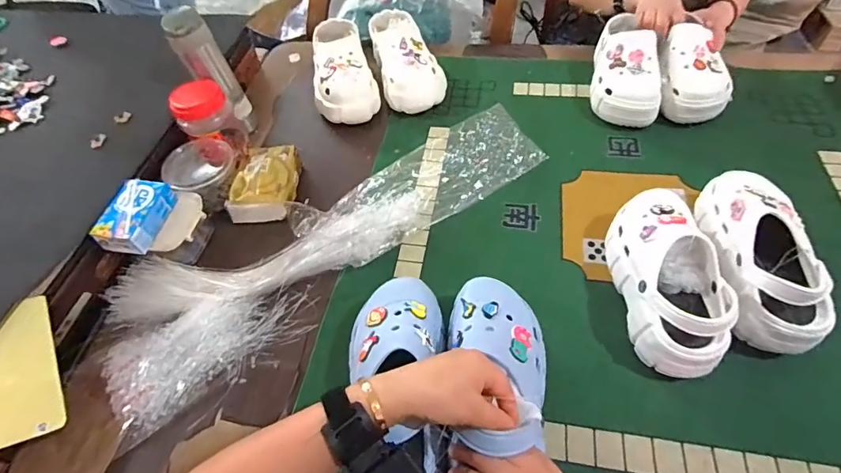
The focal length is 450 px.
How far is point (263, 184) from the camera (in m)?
0.737
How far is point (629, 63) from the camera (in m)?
0.785
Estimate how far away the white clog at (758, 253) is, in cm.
57.8
